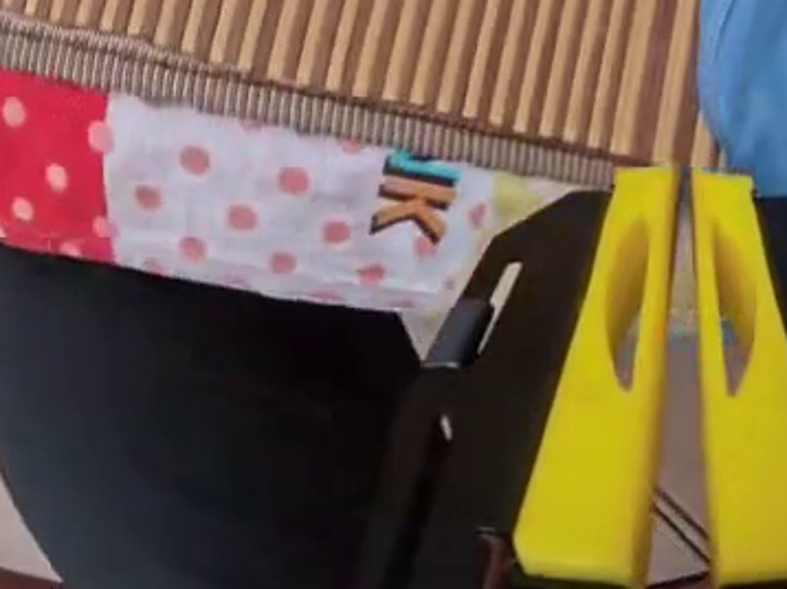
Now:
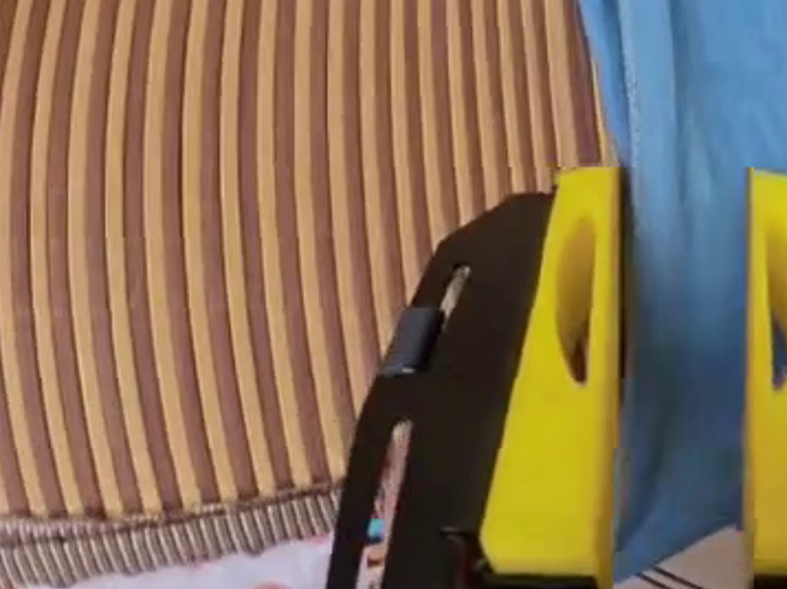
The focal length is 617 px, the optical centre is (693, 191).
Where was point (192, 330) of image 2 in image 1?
out of view
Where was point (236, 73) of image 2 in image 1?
out of view
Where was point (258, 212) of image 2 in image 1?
out of view
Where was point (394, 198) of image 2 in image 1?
out of view
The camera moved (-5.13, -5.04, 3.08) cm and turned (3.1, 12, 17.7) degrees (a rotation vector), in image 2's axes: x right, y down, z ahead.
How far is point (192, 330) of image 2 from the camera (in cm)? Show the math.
Match in image 1: out of view, so can't triangulate
Estimated depth ≈ 11.1 cm
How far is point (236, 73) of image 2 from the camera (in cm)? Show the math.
Match in image 1: out of view, so can't triangulate
Estimated depth ≈ 12.5 cm
